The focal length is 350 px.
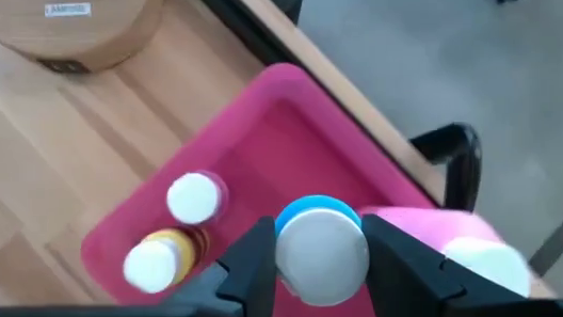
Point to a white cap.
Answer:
(322, 248)

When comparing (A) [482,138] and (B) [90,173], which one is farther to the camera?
(A) [482,138]

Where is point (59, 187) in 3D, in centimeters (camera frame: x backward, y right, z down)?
(-27.9, -17.9, 2.3)

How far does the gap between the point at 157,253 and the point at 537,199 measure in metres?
1.44

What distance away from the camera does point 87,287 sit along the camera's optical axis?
27.2 cm

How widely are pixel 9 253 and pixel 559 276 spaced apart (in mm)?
1562

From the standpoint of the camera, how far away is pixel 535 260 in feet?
3.90

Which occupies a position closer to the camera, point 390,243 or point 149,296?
point 390,243

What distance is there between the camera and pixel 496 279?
0.13 m

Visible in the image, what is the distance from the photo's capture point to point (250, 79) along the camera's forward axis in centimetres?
29.9

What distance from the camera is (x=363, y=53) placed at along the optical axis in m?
1.23

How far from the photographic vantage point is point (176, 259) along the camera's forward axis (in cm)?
18.3

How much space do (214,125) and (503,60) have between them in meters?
1.40

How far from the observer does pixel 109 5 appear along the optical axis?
264mm

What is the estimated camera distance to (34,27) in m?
0.26

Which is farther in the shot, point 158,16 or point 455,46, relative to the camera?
point 455,46

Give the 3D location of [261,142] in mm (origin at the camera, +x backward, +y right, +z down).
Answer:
(-292, -16, -13)

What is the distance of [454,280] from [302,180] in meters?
0.23
